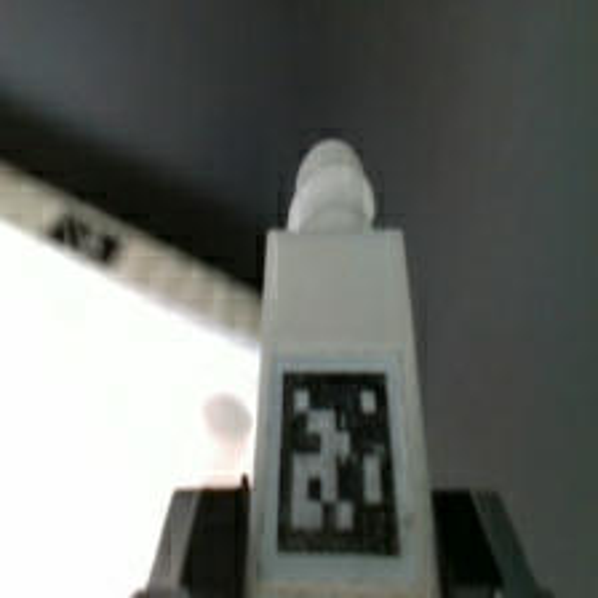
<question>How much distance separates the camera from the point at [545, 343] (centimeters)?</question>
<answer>About 18 centimeters.</answer>
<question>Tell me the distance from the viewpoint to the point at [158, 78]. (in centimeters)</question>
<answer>It's about 15 centimeters away.</answer>
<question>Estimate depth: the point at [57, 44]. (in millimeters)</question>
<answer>I'd say 150 millimeters.</answer>
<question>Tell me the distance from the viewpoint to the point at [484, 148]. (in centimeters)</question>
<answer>17 centimeters or so.</answer>
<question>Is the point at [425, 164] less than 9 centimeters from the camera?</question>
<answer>no</answer>
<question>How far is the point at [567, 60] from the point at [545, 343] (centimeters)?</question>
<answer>I get 7 centimeters.</answer>
